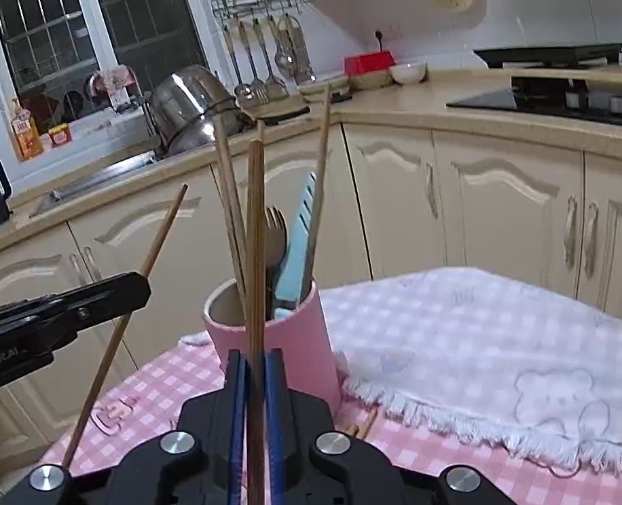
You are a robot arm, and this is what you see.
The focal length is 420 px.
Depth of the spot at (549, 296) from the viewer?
368 mm
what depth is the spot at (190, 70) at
1303 mm
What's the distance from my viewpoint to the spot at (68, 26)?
1329 mm
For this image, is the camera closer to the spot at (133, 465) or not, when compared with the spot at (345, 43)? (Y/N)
Y
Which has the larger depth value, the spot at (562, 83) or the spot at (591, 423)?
the spot at (562, 83)
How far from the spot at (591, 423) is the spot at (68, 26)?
1921 mm
